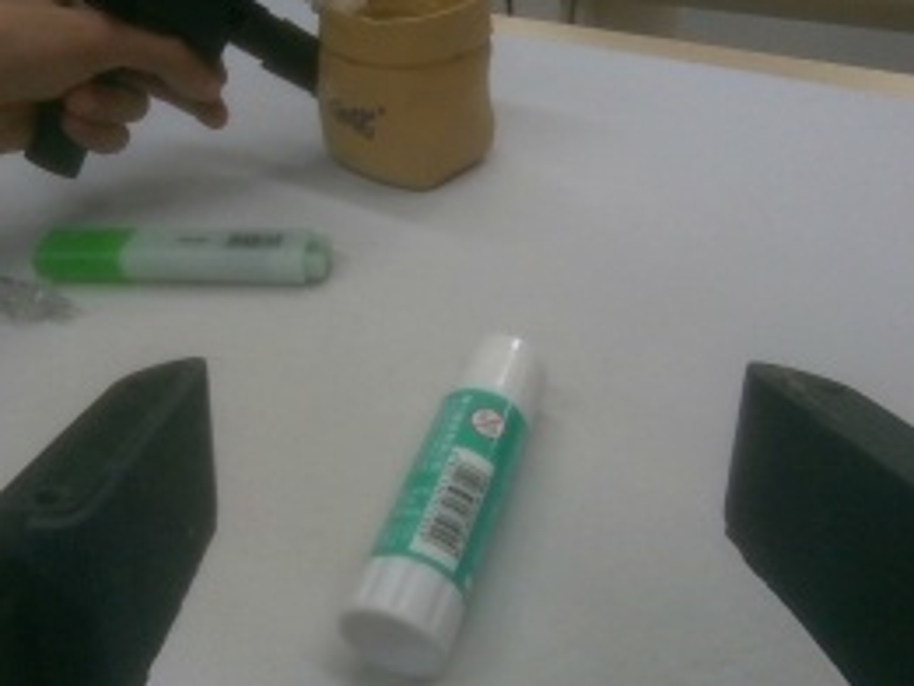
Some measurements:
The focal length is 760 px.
Measured from the camera, the glossy cylindrical glue stick seen at x=404, y=610 is 15.9cm away.
The glossy cylindrical glue stick seen at x=404, y=610 is approximately 2.3cm in width.
The distance from the pen seen at x=22, y=299 to the glossy cylindrical glue stick seen at x=404, y=610 is 21.9cm.
